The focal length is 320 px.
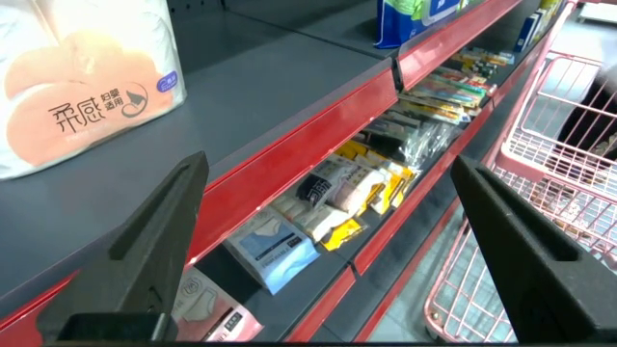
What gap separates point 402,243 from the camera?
108.1cm

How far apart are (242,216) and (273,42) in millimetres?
247

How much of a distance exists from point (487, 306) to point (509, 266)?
1141 millimetres

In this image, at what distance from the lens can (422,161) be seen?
0.80 m

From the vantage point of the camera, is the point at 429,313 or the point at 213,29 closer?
the point at 213,29

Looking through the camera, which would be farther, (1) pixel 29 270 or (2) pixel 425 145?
(2) pixel 425 145

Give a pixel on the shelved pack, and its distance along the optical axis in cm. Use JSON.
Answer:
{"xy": [83, 78], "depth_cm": 20.9}

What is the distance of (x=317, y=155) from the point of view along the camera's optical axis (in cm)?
28.5

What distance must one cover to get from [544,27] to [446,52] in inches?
53.79

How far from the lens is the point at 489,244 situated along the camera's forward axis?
0.330 ft

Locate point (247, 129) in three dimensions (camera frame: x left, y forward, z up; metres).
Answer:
(0.048, 0.250, 0.038)

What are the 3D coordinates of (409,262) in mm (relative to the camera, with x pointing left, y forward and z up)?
(-330, 1027, -276)

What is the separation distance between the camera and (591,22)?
2658mm

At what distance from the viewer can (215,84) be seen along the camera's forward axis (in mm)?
309

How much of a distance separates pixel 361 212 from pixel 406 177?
0.14 m

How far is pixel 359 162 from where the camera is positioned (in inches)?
30.41

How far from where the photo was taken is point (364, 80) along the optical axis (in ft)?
1.05

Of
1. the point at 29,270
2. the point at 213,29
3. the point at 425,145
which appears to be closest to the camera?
the point at 29,270
